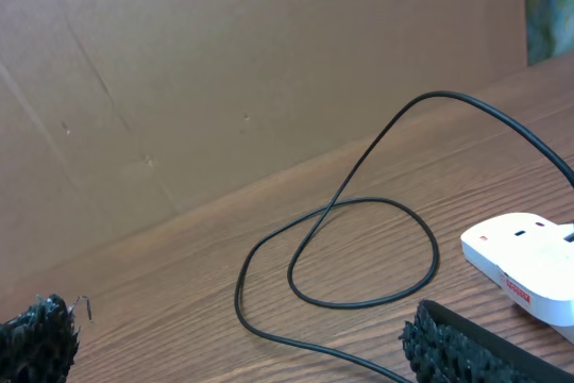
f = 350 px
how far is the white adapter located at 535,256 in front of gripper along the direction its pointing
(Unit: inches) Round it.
5
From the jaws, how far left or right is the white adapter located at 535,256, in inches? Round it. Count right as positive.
7
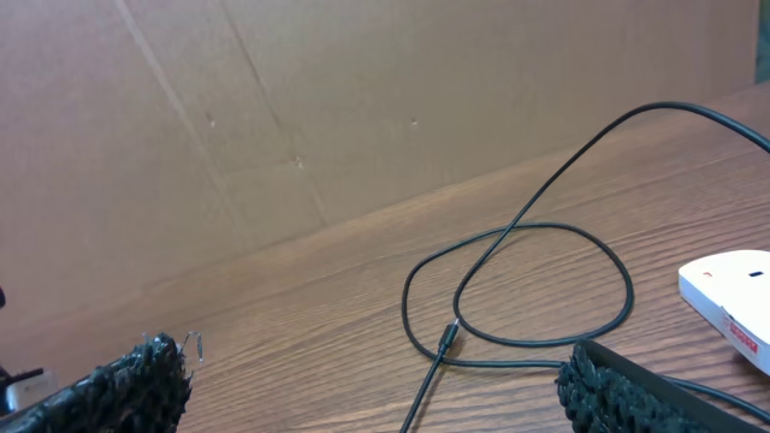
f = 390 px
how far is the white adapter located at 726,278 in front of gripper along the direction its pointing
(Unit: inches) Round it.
6
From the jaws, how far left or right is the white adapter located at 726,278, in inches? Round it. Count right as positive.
9
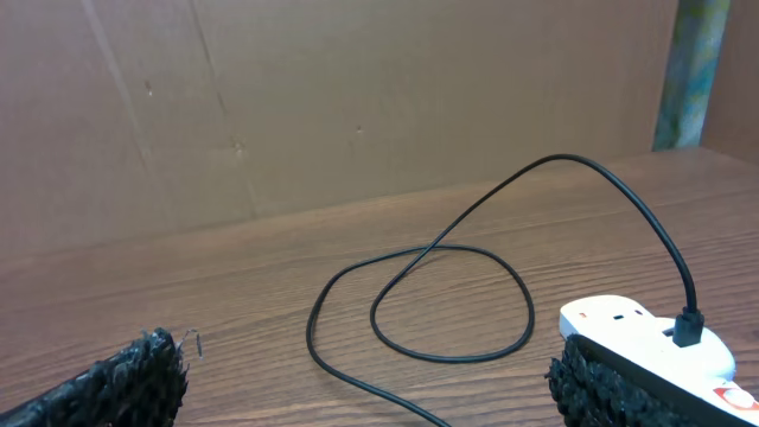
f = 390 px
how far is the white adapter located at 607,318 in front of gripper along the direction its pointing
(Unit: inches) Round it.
7
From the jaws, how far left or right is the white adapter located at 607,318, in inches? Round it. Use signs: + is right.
7
